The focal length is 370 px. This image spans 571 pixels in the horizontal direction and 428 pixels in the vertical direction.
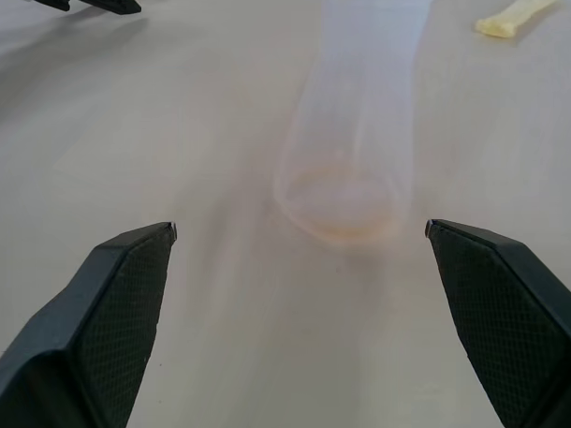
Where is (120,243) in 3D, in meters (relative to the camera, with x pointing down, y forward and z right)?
(0.006, 0.077, -0.035)

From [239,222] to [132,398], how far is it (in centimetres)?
16.1

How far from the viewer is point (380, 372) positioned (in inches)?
6.58

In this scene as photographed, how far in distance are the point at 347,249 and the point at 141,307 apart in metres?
0.157

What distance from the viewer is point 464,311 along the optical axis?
8.2 cm

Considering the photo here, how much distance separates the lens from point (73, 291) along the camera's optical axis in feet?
0.205

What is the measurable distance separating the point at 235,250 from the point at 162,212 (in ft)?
0.186

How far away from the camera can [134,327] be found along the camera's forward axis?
0.237 feet

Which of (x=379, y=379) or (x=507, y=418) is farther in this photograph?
(x=379, y=379)

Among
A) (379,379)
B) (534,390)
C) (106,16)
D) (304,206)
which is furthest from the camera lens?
(106,16)

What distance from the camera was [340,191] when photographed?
9.99 inches

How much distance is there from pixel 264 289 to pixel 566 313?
0.151 meters

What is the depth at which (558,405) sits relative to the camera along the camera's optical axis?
58 millimetres

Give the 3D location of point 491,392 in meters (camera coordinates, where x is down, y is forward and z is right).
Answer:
(0.035, 0.072, 0.041)

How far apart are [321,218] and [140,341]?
0.557ft

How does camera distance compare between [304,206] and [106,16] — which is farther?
[106,16]

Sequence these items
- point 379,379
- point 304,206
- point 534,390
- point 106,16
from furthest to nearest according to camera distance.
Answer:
point 106,16 > point 304,206 > point 379,379 > point 534,390

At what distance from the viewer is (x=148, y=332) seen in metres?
0.080

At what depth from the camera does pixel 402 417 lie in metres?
0.154

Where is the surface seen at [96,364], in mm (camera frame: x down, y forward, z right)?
(24, 59, -31)

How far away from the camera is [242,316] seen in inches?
7.27
